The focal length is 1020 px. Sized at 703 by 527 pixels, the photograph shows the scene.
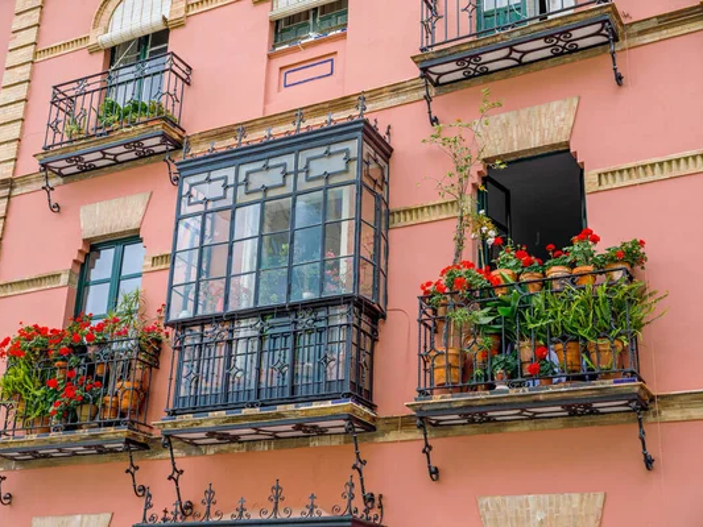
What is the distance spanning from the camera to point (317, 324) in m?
9.43

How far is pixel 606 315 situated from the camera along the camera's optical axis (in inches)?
317

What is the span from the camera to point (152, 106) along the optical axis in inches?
466

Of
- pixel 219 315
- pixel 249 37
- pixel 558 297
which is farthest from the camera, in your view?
pixel 249 37

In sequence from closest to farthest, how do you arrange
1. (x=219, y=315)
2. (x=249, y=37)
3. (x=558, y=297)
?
(x=558, y=297) → (x=219, y=315) → (x=249, y=37)

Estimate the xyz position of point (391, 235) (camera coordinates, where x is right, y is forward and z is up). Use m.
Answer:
(0.40, 10.15, 0.28)

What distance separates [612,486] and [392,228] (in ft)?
11.0

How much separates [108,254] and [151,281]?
3.51ft

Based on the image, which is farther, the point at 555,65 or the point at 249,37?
the point at 249,37

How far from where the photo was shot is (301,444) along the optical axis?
9674 mm

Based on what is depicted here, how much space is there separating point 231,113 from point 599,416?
5600 millimetres

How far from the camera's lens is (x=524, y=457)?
8.62 metres

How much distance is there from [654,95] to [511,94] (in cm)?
142

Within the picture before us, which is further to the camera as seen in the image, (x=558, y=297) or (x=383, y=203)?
(x=383, y=203)

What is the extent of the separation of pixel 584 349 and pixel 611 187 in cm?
174

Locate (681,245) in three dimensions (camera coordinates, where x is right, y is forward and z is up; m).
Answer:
(2.80, 8.67, 0.15)

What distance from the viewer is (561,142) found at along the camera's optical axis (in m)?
9.60

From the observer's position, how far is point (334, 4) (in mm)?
11756

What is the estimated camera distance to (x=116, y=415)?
10.5 metres

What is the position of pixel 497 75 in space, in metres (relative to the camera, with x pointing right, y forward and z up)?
(1.46, 10.16, 1.88)

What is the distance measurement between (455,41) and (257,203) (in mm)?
2584

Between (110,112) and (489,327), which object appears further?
(110,112)

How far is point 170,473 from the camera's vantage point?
33.5 ft
